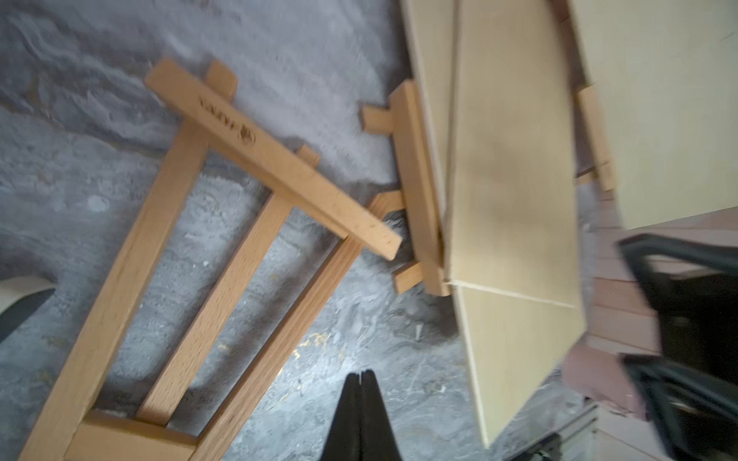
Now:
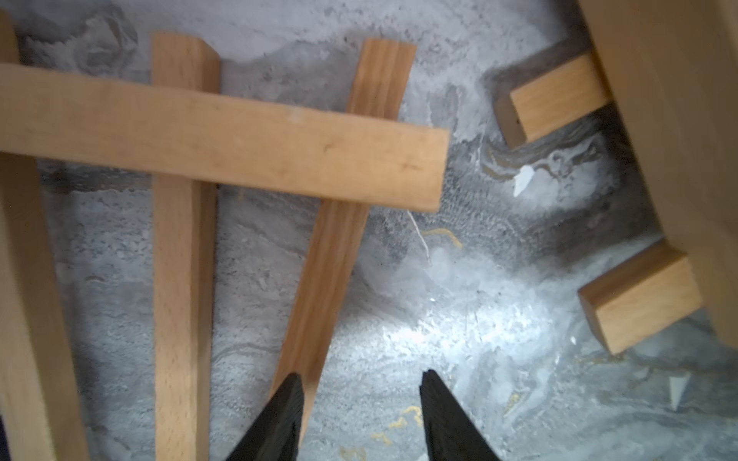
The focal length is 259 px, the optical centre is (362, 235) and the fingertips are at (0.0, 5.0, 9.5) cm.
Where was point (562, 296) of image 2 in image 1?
[386, 281]
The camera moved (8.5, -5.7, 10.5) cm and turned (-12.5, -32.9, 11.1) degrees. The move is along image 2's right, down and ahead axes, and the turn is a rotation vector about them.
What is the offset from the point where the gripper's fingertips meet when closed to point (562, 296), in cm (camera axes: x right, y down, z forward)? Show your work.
In image 1: (386, 281)
Lens distortion: small
With the camera's turn undone = (386, 281) rotated by (12.5, 32.9, -11.1) degrees = (569, 203)
Parallax in y = 203 - 296 = -93 px
Pixels from centre = 203 - 235 = -32 px
Depth = (focal length · move down - pixels from centre · move ahead) / parallax = (259 · (-5.7) - (-32) · 10.5) / (-93) = (-1476.3 - (-336)) / (-93) = -1140.3 / (-93) = 12.3 cm
Right of the camera ≈ 9.5 cm
Down from the camera ≈ 2.7 cm
From the fingertips = (right, down, depth) - fingertips = (9.5, 2.7, 12.3) - (0.0, 5.0, 9.5) = (9.5, -2.3, 2.8) cm
If I closed now, would that point be between the fingertips? no
